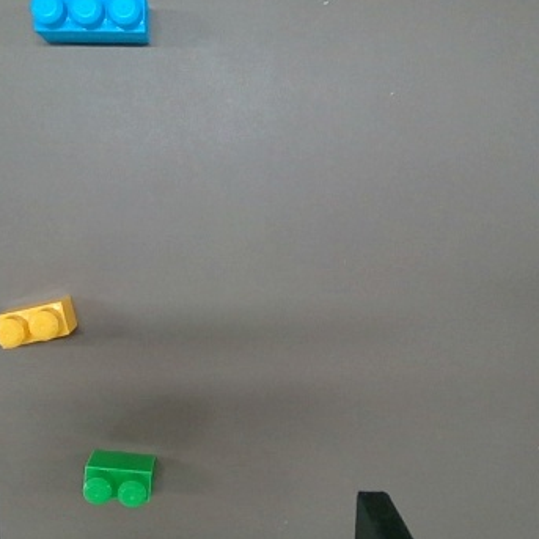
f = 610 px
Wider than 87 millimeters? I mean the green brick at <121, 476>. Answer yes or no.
no

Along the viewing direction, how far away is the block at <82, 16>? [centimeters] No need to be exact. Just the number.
50

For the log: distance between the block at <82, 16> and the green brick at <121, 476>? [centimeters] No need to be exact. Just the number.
41

